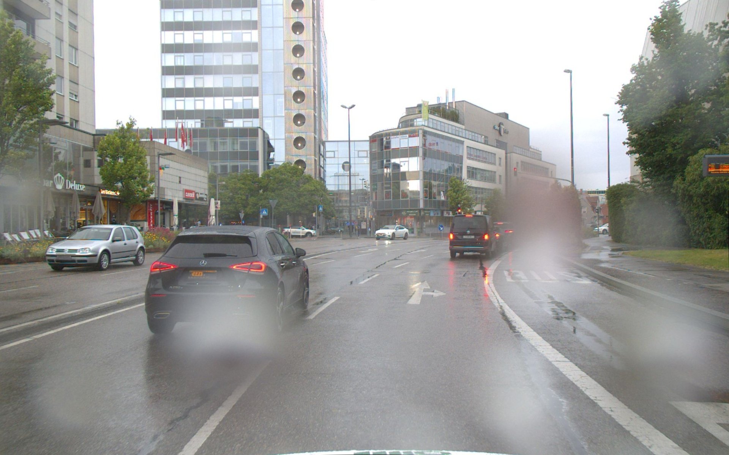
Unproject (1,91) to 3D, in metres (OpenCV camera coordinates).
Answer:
(-17.56, -6.03, 29.16)

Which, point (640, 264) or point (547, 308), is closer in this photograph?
point (547, 308)

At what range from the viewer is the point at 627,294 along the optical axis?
12928 mm

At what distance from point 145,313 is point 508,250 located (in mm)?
25171

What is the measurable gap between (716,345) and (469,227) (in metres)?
20.3

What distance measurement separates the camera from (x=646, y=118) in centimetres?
3077

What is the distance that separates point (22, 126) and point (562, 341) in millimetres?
32328

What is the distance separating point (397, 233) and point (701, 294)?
4924 cm

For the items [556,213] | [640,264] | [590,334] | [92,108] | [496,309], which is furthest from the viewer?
[92,108]

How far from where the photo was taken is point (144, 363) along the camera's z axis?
717 centimetres

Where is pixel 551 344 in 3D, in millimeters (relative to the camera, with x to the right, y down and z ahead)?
(2213, 1404, 7497)

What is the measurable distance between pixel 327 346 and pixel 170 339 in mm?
1920

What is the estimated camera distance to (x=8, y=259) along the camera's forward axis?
21998 millimetres

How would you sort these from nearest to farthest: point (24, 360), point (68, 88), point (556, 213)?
point (24, 360) < point (556, 213) < point (68, 88)

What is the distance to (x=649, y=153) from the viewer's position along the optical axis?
108 feet

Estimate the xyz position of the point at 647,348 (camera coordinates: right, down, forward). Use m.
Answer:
(3.31, 1.42, 7.33)

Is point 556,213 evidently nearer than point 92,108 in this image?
Yes

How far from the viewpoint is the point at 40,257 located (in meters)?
23.7

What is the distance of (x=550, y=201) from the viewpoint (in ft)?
113

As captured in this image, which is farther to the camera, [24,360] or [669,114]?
[669,114]

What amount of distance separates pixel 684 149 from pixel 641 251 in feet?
25.9

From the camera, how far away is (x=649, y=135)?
32.2m

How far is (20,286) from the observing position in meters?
14.5
